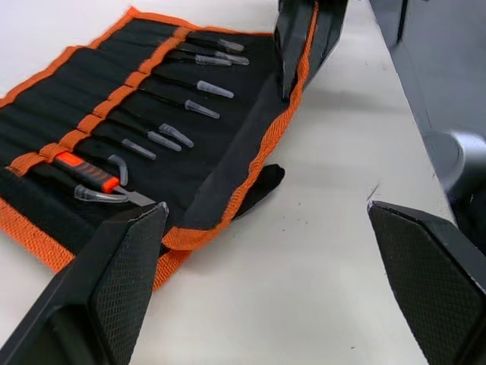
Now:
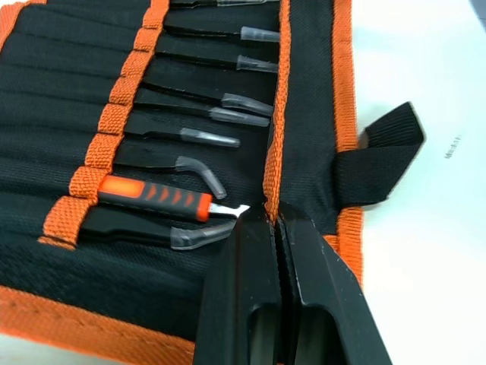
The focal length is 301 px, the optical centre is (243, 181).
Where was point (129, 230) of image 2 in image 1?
moved
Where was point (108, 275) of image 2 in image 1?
moved
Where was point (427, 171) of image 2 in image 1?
[348, 212]
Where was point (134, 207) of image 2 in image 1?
moved
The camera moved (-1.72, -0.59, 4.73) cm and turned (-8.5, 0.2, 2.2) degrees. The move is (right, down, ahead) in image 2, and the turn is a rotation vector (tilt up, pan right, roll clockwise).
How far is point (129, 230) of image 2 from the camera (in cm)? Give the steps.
Match in image 1: it moved, so can't triangulate
Depth ≈ 9.8 cm
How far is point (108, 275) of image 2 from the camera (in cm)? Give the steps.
Match in image 1: it moved, so can't triangulate
Depth ≈ 9.1 cm
